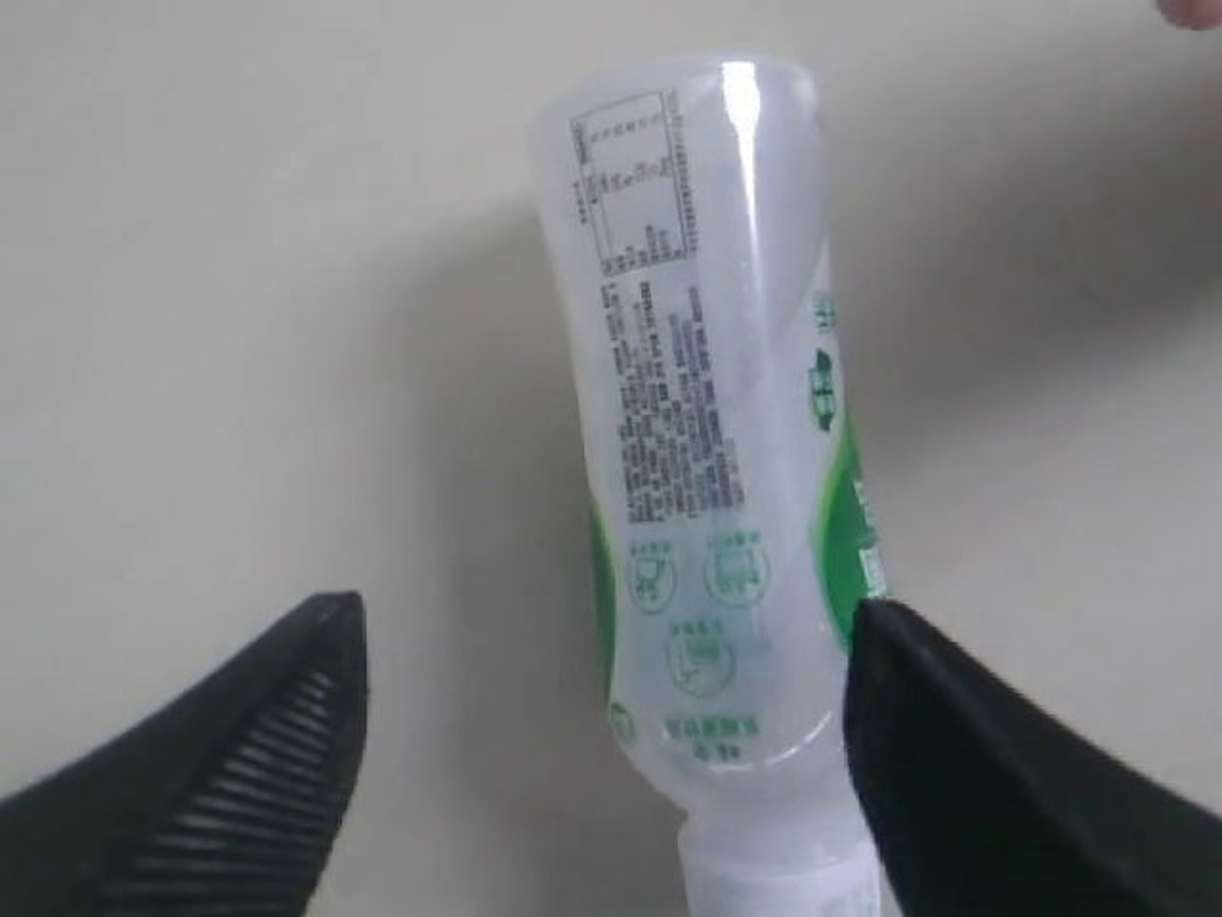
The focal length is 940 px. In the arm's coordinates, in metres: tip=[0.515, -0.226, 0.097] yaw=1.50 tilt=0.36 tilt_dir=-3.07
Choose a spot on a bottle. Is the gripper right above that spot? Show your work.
Bottle: at (676, 167)
Spot straight below the gripper: (633, 576)
Offset right in the picture: about 0.009 m
Offset up in the picture: about 0.078 m
Picture right, in the arm's axes = (cos(yaw), sin(yaw)) = (cos(1.50), sin(1.50)) = (0.071, 0.997)
Picture up, in the arm's axes = (-sin(yaw), cos(yaw)) = (-0.997, 0.071)
Move = offset right * picture right + offset up * picture up = 0.009 * (0.071, 0.997) + 0.078 * (-0.997, 0.071) = (-0.077, 0.015) m
New position = tip + move = (0.515, -0.226) + (-0.077, 0.015) = (0.438, -0.211) m
Distance to move = sqrt((-0.077)^2 + 0.015^2) = 0.078 m
Lined up (within 0.02 m)? 0.078 >= 0.02, so no
